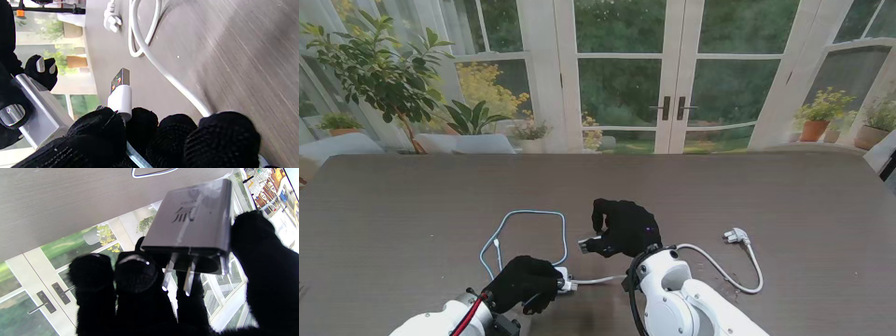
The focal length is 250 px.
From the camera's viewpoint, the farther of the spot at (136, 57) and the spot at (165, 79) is the spot at (136, 57).
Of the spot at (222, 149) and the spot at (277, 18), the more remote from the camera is the spot at (277, 18).
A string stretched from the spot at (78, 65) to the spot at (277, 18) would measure 711 millimeters.
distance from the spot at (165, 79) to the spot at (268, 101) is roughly 146 millimeters
